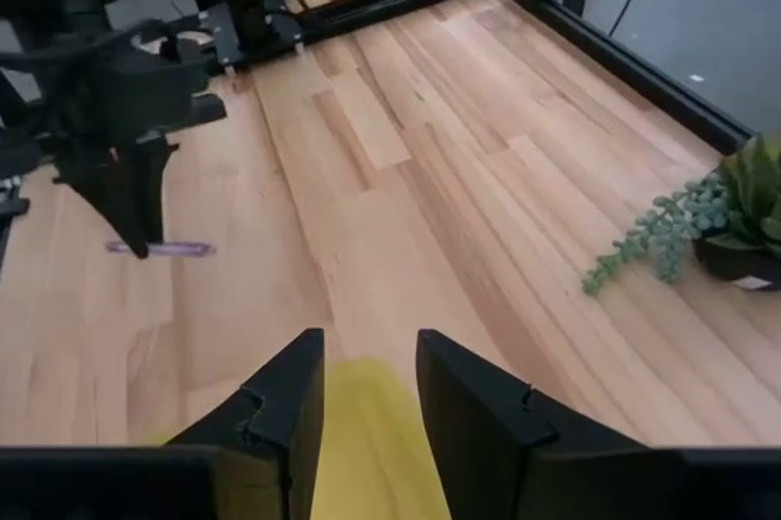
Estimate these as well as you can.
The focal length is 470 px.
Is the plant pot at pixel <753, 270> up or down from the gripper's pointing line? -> Down.
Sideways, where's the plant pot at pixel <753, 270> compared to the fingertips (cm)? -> Right by 27.8 centimeters.
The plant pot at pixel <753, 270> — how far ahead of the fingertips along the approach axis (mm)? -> Approx. 203 millimeters.
